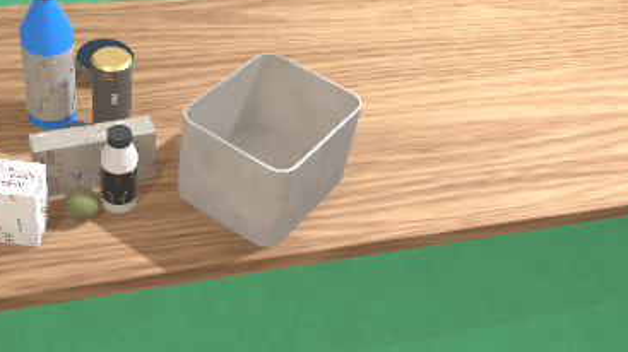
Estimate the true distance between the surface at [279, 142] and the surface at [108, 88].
26.4 centimeters
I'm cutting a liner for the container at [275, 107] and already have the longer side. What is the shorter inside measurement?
15.8 centimeters
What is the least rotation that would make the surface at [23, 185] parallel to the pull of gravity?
89 deg
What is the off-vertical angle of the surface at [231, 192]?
0 deg
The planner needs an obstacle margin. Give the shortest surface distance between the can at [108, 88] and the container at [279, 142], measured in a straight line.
10.8 centimeters
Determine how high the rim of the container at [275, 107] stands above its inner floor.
13.0 centimeters
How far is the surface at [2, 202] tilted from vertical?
1 deg
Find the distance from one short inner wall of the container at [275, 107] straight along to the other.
19.3 centimeters
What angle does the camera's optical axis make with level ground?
43 deg
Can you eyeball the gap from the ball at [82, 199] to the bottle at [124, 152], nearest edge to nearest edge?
0.9 centimeters
